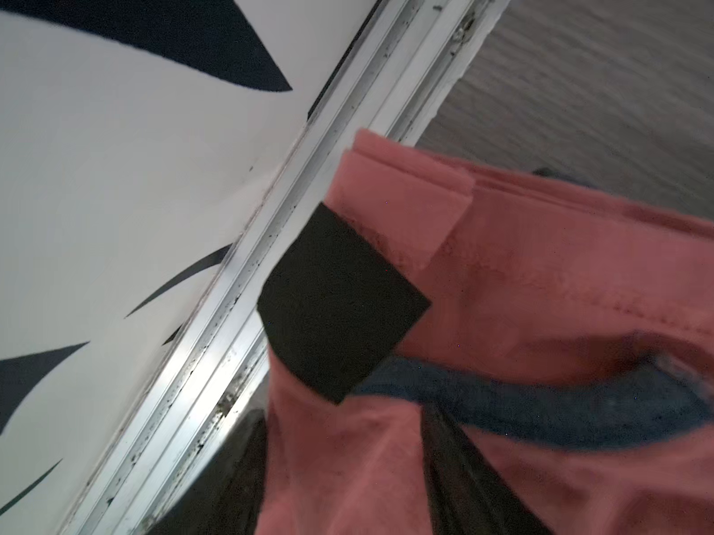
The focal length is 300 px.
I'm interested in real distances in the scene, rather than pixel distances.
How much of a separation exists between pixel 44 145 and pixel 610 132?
0.174m

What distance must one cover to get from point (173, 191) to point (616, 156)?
0.543 ft

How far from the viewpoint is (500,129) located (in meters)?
0.113

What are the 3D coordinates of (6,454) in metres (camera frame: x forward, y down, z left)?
(0.129, 0.082, 0.165)

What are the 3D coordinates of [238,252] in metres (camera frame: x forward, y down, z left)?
(0.181, -0.009, 0.074)

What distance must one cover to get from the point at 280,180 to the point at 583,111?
0.140 meters

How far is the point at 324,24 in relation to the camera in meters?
0.136

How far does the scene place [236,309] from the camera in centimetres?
18.3

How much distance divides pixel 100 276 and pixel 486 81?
0.168 m

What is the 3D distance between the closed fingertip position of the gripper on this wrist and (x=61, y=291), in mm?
112

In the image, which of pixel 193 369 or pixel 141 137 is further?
pixel 193 369

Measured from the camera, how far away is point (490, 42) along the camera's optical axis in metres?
0.115

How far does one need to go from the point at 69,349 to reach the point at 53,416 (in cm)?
4.5

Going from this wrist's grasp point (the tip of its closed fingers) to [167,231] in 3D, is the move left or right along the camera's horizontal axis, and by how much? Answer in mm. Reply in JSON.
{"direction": "left", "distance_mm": 79}

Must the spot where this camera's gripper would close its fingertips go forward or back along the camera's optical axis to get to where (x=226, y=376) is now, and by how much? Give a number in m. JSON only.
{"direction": "forward", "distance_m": 0.089}

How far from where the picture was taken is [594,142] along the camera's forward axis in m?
0.110

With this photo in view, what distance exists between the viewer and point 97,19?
0.219 ft

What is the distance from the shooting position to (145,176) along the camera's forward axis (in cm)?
10.4

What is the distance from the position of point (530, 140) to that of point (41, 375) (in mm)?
217

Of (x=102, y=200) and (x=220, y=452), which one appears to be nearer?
(x=220, y=452)

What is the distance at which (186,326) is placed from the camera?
18.8 centimetres

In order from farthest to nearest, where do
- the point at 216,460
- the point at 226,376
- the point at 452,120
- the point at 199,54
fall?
the point at 226,376
the point at 452,120
the point at 199,54
the point at 216,460

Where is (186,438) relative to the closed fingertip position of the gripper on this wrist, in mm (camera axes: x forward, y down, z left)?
(93, 56, 104)

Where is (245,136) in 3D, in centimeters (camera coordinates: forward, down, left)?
(13.4, -5.7, 5.2)

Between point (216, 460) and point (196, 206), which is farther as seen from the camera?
point (196, 206)

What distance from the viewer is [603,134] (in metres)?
0.109

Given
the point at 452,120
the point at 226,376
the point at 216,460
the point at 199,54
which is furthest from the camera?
the point at 226,376
